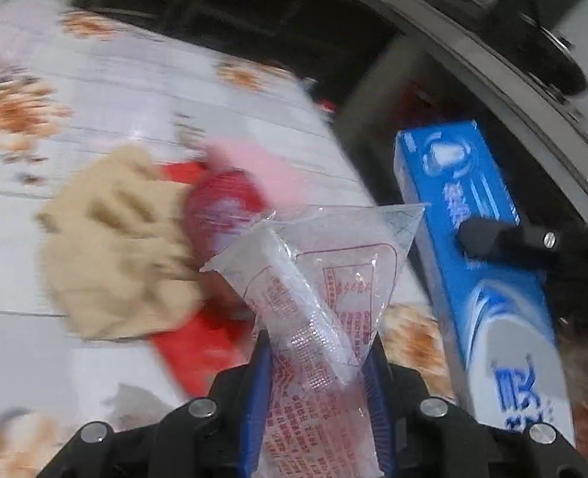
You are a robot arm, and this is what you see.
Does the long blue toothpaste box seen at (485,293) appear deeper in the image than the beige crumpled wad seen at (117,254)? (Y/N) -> N
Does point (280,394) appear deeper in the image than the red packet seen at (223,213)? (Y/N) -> N
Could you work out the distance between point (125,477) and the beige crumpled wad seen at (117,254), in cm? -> 17.3cm
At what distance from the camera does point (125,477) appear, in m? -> 0.064m
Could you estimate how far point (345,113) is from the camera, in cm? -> 116.5cm
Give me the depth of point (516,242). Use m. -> 0.136m
